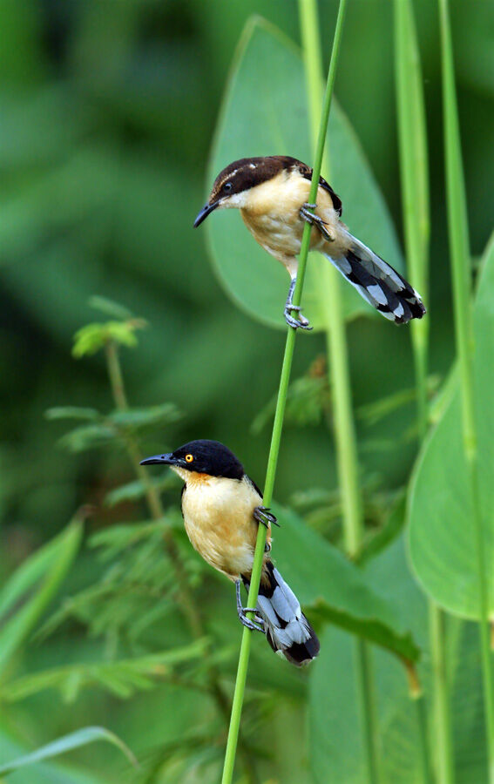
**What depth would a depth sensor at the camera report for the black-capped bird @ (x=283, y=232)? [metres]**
1.044 meters.

